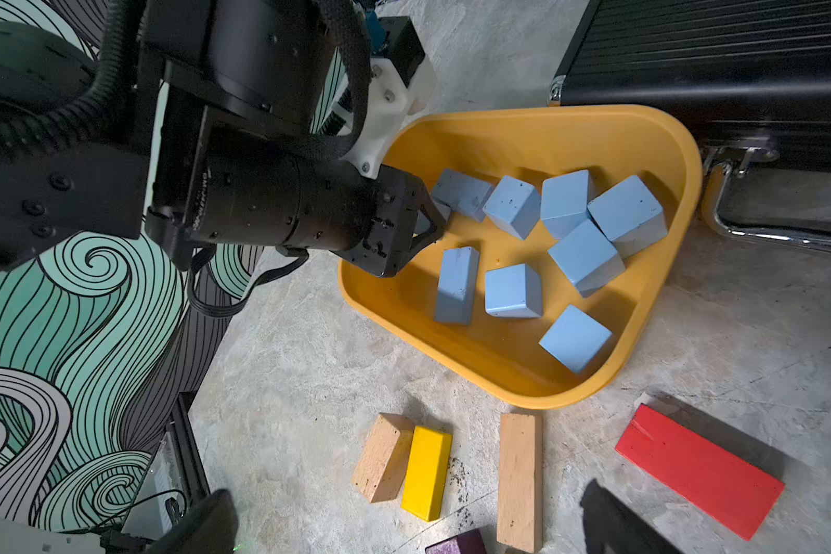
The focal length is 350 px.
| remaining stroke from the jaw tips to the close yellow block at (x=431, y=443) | 0.136 m |
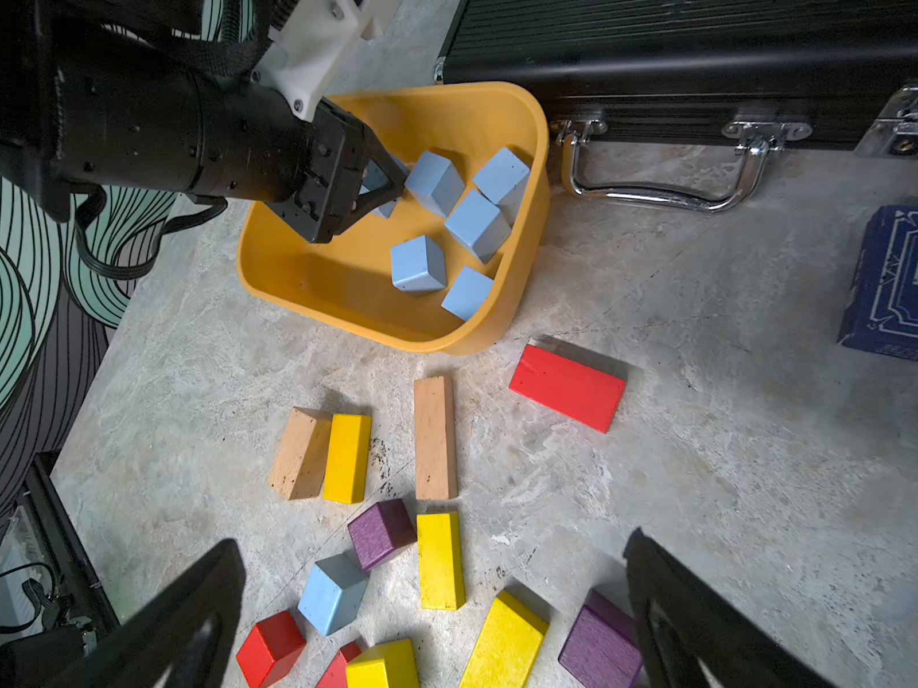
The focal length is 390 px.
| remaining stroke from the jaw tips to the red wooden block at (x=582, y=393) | 0.124 m |
